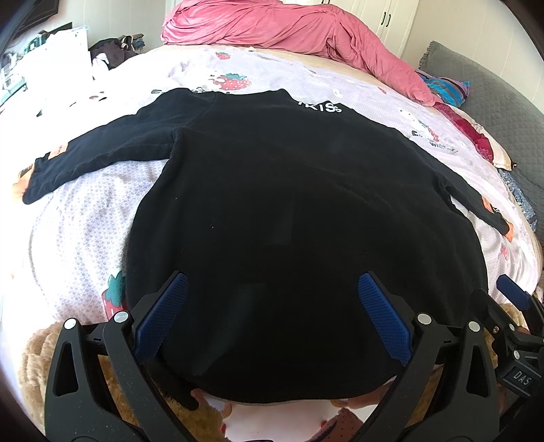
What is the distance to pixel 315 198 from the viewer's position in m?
0.187

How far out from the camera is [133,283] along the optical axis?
0.384ft

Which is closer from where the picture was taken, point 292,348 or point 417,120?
point 292,348

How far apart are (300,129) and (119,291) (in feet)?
0.908

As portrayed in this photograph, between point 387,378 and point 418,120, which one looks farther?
point 418,120

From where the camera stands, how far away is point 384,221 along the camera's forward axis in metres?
0.188

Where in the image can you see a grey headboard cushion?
(493, 98)

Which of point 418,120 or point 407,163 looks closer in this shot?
point 407,163

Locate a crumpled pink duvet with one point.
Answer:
(289,30)

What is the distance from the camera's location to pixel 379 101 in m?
0.498

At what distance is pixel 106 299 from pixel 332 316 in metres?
0.171

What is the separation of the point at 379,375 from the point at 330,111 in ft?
1.301

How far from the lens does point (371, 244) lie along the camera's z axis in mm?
169

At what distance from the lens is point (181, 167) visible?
6.89 inches

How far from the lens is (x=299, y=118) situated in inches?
11.56

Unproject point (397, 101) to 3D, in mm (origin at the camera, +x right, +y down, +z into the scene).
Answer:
(442, -408, 559)

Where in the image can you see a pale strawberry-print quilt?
(85,238)

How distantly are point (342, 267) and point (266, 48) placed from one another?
1.205 metres

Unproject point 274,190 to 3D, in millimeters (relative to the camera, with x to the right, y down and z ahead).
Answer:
(2, -23, 183)

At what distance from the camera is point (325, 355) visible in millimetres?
117
